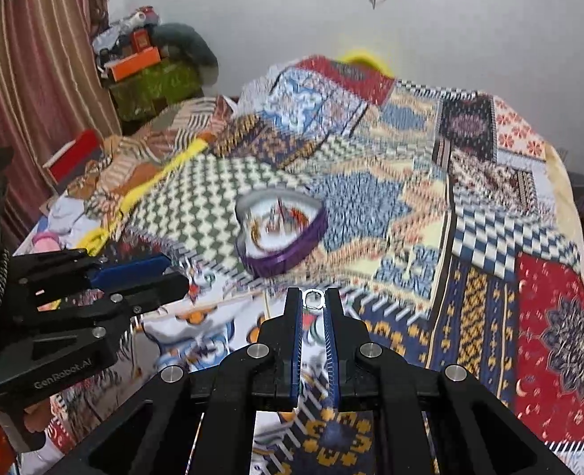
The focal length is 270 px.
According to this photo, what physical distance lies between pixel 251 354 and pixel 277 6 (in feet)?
5.126

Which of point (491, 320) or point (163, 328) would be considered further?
point (163, 328)

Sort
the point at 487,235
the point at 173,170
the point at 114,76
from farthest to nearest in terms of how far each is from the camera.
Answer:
1. the point at 114,76
2. the point at 173,170
3. the point at 487,235

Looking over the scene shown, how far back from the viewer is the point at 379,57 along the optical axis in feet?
3.569

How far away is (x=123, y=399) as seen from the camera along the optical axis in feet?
0.593

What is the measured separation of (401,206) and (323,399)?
0.219 meters

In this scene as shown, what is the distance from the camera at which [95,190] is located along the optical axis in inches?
27.29

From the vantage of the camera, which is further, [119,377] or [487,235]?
[487,235]

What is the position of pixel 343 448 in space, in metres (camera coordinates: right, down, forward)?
(0.029, 0.129, 0.130)

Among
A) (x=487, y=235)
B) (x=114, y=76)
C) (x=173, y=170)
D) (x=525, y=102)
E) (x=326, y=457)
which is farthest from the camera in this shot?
(x=114, y=76)

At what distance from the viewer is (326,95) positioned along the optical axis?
0.542 m

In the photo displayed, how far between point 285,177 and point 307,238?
0.434 feet

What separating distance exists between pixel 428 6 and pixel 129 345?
1477 mm

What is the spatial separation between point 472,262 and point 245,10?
5.236 ft

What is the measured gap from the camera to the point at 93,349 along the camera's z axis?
0.293 ft

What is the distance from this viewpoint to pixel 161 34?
3.523ft

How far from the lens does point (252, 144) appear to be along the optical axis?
1.598 feet

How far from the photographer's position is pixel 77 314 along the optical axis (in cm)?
9.9

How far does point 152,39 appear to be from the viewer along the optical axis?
1062 mm

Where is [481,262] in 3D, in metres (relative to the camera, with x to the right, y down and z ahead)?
(0.183, 0.026, 0.221)

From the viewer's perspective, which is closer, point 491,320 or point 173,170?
point 491,320

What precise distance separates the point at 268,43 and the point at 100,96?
1106 millimetres

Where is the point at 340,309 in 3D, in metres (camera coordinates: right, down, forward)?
(0.018, 0.028, 0.102)
